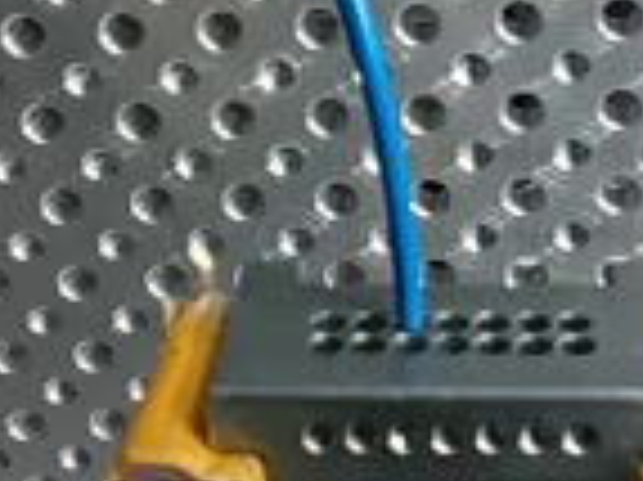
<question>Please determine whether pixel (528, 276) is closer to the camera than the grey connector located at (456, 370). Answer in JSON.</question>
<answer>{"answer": false}</answer>
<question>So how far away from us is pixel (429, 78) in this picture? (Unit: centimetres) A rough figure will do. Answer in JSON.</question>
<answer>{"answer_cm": 27}</answer>
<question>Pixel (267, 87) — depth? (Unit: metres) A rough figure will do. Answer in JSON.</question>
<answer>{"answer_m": 0.28}</answer>
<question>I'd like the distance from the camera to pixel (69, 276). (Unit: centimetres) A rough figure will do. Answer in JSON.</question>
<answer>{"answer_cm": 31}</answer>
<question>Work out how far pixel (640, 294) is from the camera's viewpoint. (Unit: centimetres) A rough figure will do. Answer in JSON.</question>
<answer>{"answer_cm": 12}</answer>
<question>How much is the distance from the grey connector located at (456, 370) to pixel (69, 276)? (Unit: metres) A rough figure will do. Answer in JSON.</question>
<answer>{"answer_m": 0.21}</answer>
